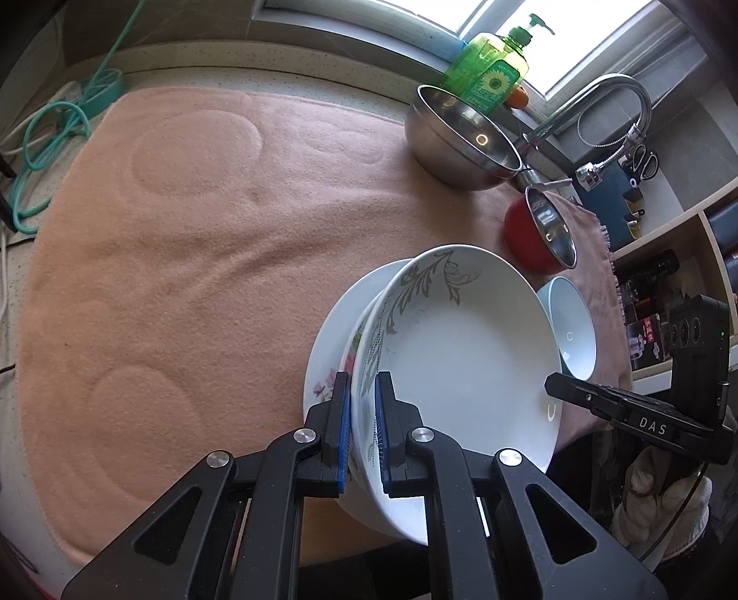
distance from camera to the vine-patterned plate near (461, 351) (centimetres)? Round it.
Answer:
18 centimeters
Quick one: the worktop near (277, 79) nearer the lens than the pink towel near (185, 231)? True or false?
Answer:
False
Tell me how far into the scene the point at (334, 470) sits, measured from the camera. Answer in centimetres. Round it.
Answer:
7 centimeters
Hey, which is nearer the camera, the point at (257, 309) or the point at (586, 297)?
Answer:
The point at (257, 309)
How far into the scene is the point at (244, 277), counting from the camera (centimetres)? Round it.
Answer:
17 centimeters
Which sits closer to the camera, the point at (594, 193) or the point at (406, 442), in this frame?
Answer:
The point at (406, 442)
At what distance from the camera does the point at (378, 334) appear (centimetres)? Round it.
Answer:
14 centimeters
